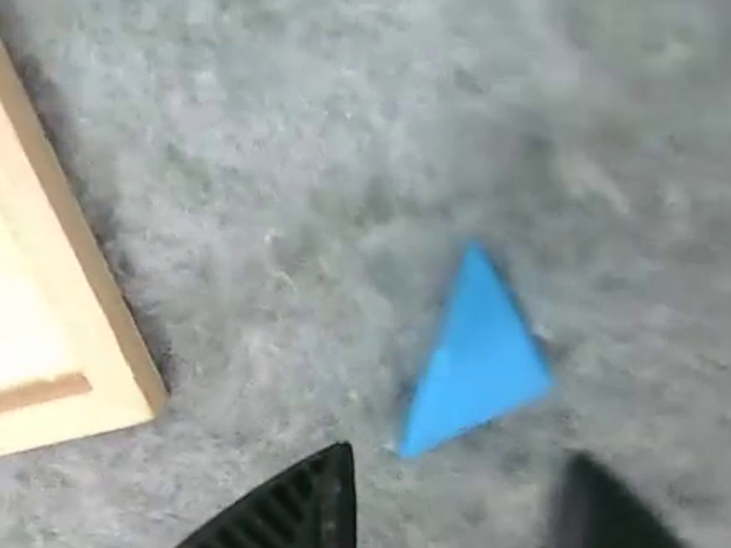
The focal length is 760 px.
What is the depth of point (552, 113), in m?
0.141
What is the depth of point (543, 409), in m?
0.168
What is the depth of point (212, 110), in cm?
14.3
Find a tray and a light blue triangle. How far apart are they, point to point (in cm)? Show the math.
Tray: pixel (19, 224), depth ≈ 14.9 cm
Light blue triangle: pixel (479, 358), depth ≈ 15.9 cm
Offset in the image plane ≈ 9.5 cm
Depth offset = 15.9 - 14.9 = 1.0 cm
Straight-line distance = √(offset in the image plane² + depth offset²) = √(9.5² + 1.0²) = 9.6 cm
